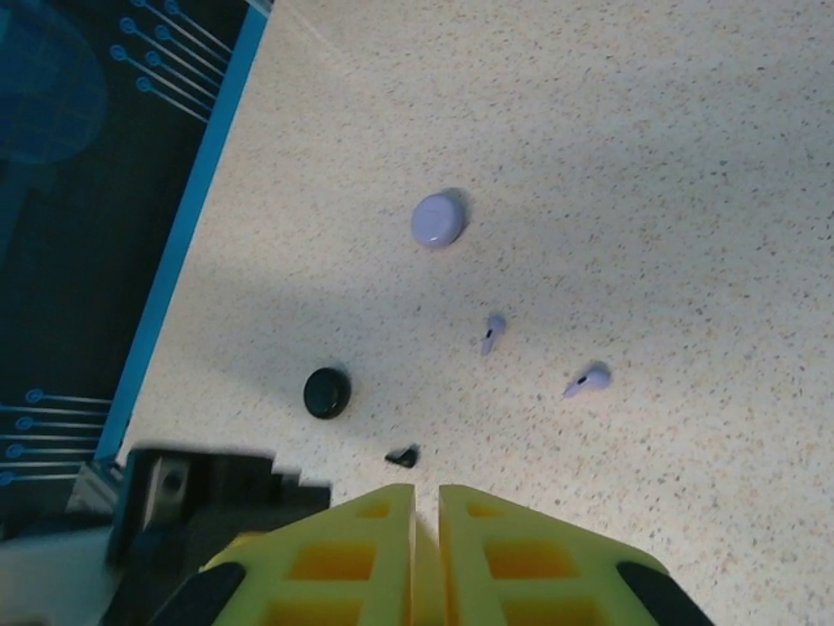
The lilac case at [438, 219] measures five centimetres across.
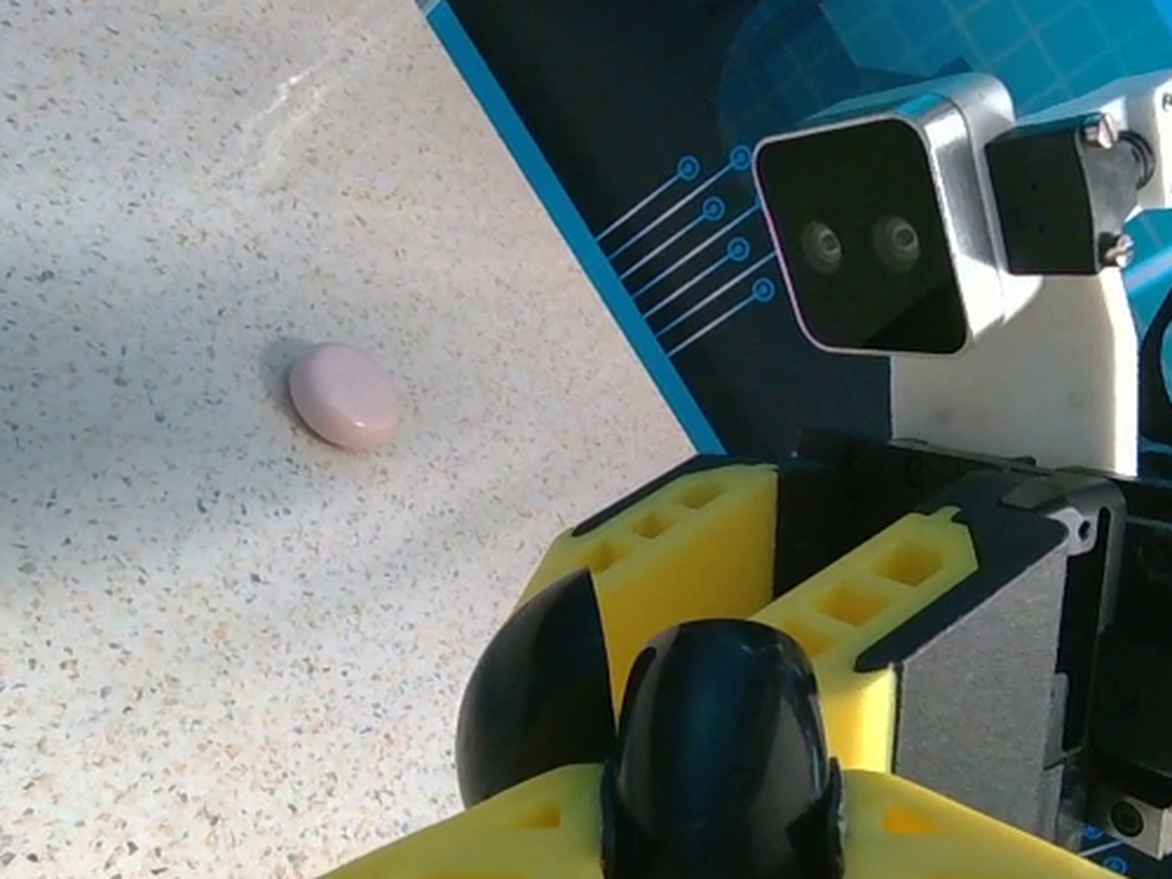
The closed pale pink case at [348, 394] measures five centimetres across.
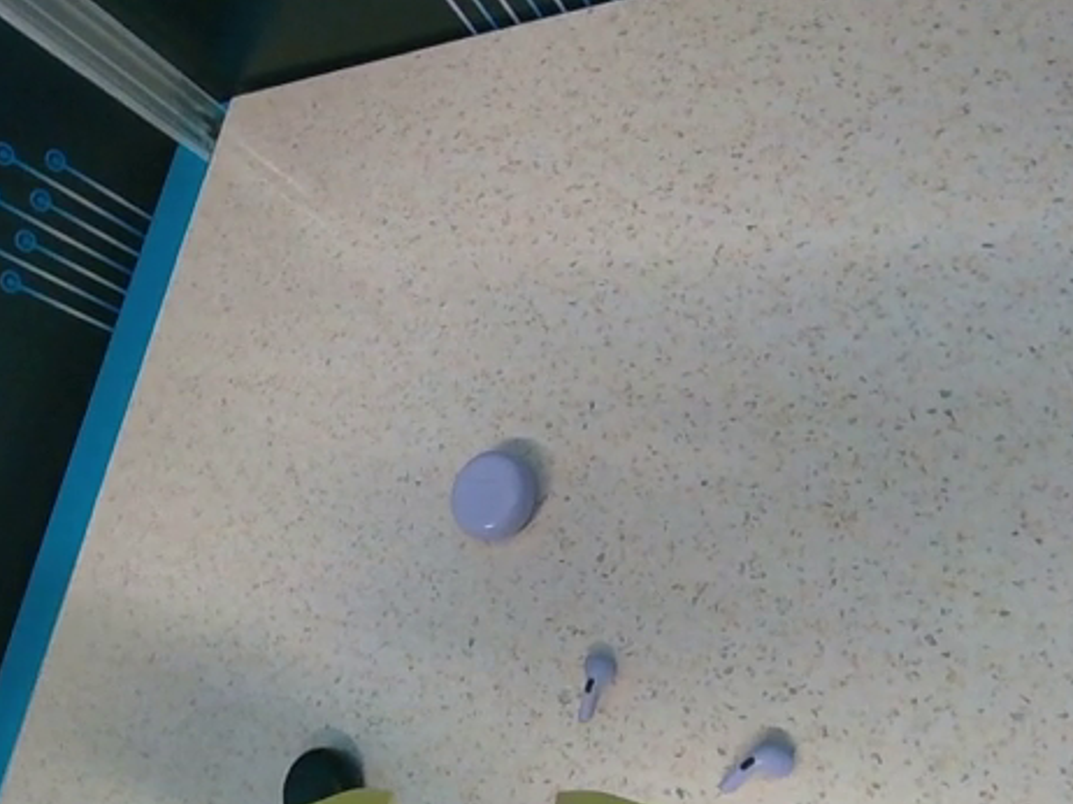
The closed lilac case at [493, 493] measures five centimetres across.
